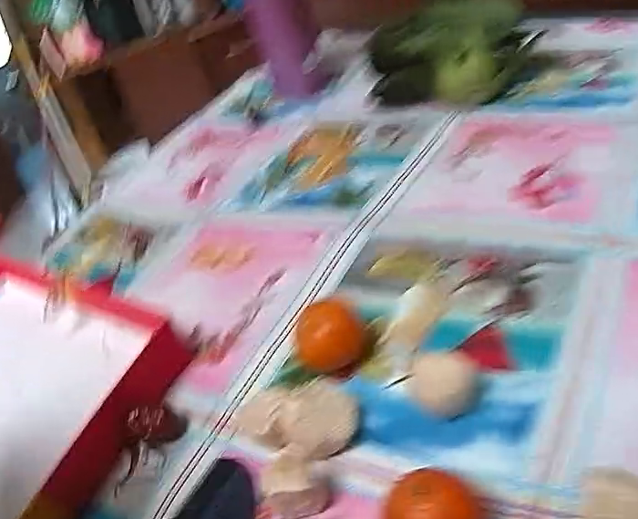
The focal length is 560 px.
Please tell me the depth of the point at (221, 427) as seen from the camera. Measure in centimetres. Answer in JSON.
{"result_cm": 24.7}

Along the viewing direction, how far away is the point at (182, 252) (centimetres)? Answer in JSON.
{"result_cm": 38.9}

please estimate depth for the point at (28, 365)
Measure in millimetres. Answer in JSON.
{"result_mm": 334}

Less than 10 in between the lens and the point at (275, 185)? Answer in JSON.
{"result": false}

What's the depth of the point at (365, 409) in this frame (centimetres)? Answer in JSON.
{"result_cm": 22.5}

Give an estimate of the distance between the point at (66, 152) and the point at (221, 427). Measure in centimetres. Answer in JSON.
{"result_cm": 216.5}

